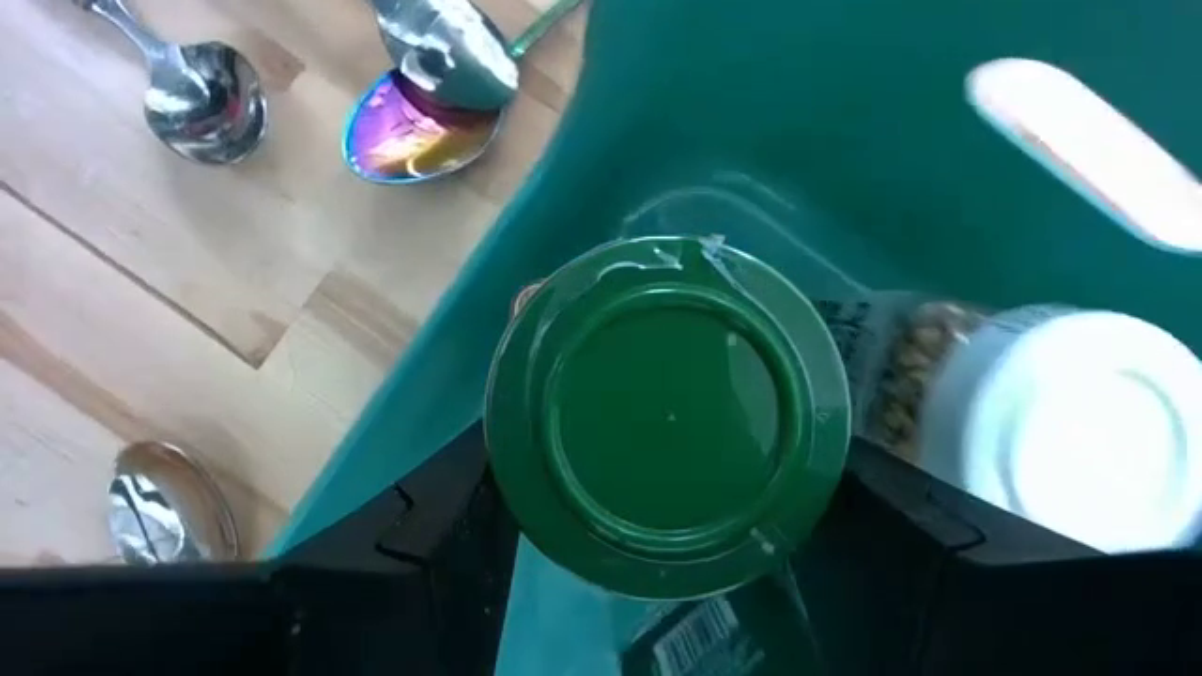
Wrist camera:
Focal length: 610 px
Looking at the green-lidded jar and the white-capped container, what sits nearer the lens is the green-lidded jar.
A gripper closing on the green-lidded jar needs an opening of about 4.6cm.
